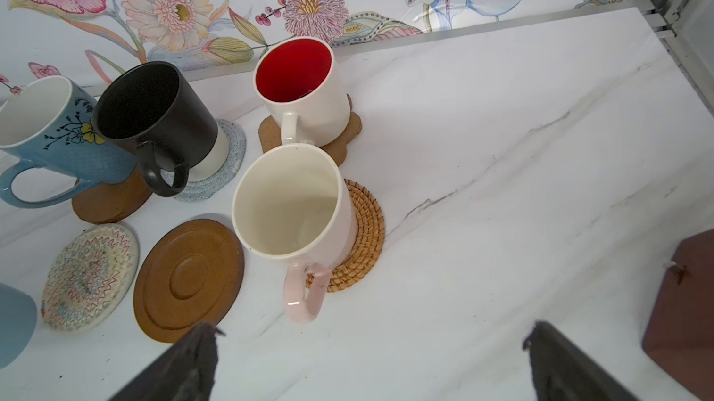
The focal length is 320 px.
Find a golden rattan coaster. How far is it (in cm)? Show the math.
Location: (357, 266)
Edge pixels: (352, 285), (368, 191)
Size in pixels = √((368 − 352)² + (285 − 191)²) = 95 px
Physical size ≈ 8.7 cm
Depth = focal length × physical size / size in pixels = 320 × 8.7 / 95 = 29.3 cm
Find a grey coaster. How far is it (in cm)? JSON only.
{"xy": [199, 190], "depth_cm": 36.3}
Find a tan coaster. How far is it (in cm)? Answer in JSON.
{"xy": [269, 136], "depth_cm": 38.2}
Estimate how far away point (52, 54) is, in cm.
47.9
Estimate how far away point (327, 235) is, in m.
0.210
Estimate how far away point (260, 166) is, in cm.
24.3
